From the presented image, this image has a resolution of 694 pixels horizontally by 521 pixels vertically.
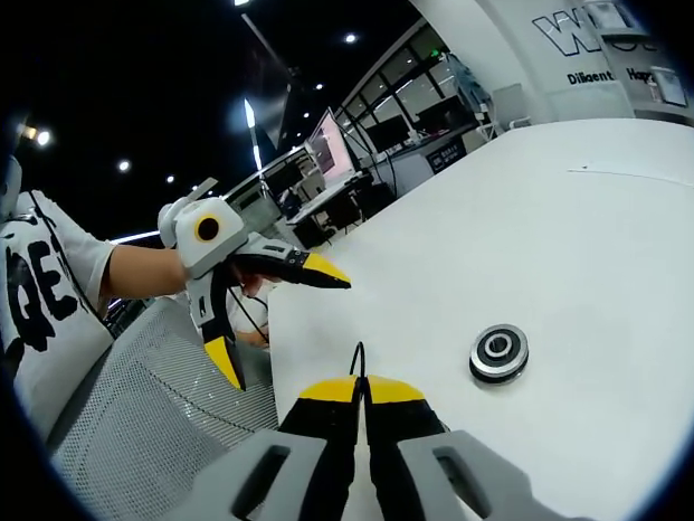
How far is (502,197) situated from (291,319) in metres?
0.42

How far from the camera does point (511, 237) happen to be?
0.24 meters

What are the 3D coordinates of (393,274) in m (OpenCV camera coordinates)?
(0.066, 0.020, 0.330)

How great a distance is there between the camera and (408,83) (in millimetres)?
2847

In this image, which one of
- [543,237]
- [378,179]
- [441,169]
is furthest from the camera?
[378,179]

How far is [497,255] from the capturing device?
0.23 meters

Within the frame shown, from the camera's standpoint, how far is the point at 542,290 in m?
0.15

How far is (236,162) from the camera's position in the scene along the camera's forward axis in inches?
163.02

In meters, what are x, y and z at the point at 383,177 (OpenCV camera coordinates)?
(0.381, -0.873, 2.351)

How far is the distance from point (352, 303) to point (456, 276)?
0.15 meters

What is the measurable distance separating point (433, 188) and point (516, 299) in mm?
473

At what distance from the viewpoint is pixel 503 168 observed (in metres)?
0.43

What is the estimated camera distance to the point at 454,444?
0.150 ft

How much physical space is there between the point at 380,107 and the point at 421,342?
451.5 centimetres

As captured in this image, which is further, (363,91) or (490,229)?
(363,91)

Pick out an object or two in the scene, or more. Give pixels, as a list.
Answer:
- ring (359,360)

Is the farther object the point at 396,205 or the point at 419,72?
the point at 419,72

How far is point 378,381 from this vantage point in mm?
97
